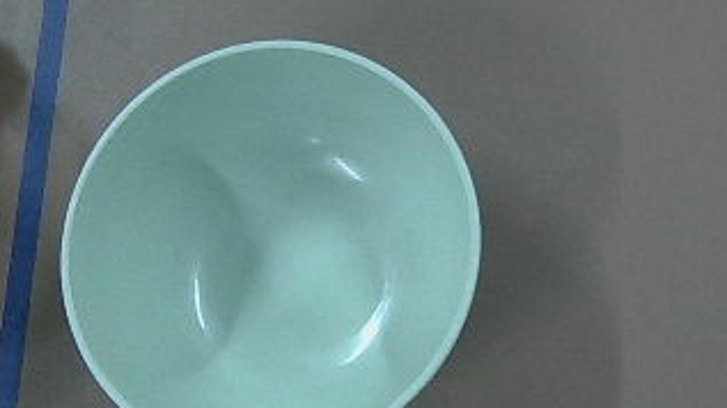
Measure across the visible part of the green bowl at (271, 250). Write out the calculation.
Real size ~ 13.2 cm
Edge pixels: (63, 252), (478, 252)
Size in the image = 478 - 63 = 415 px
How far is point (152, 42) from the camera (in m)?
0.41
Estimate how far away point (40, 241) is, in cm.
40.1
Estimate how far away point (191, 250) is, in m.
0.38
